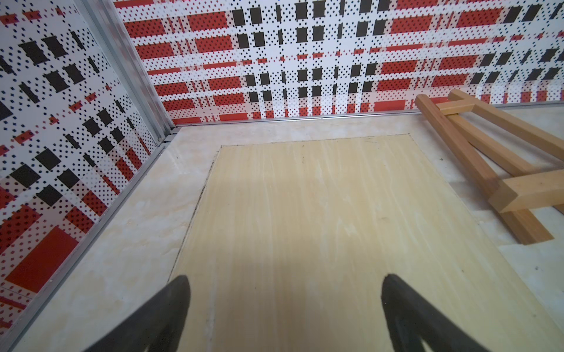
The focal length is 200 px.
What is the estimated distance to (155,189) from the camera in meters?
0.300

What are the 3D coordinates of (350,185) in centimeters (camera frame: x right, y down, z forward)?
(8.5, 1.4, 25.9)

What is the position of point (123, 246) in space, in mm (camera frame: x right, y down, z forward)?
(-193, 81, 236)

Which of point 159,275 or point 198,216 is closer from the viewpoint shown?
point 159,275

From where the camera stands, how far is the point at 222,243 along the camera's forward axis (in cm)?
22.4

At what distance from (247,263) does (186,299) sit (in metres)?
0.114

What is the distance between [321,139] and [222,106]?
0.246 meters

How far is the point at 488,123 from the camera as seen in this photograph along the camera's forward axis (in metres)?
0.352

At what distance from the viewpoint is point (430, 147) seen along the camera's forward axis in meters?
0.319

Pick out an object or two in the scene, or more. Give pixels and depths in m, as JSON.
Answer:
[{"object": "pale wooden board", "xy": [320, 213], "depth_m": 0.233}]

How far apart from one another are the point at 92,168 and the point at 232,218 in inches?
10.52

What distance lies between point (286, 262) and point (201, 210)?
13.4 centimetres

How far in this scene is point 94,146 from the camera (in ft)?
1.074

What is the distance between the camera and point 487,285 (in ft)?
0.557

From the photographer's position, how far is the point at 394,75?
1.360ft

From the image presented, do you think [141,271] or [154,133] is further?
[154,133]

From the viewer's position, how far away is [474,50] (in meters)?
0.380

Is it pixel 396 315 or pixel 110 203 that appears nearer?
pixel 396 315
